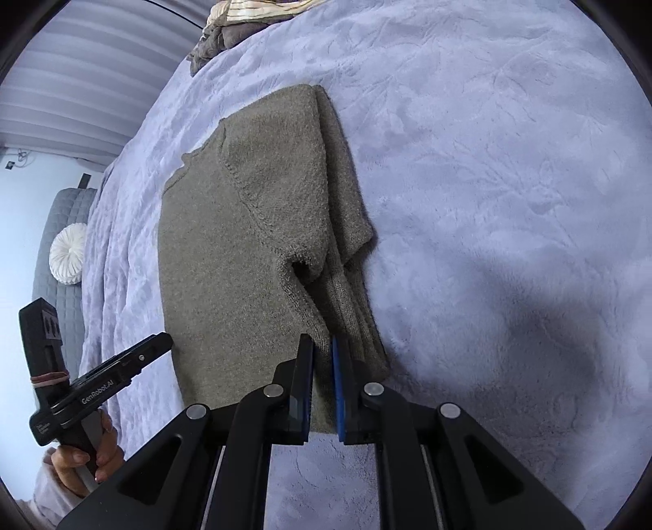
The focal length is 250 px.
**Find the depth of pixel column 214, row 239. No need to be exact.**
19 centimeters

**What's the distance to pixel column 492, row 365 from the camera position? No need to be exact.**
9 centimeters

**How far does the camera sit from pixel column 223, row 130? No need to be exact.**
21 centimeters

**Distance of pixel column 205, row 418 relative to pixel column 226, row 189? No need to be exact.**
17 centimeters

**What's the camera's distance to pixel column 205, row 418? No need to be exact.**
6 centimeters

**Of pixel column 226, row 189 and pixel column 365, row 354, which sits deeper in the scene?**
Pixel column 226, row 189

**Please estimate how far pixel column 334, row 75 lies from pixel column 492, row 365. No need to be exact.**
23 centimeters

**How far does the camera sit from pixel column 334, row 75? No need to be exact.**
16 centimeters

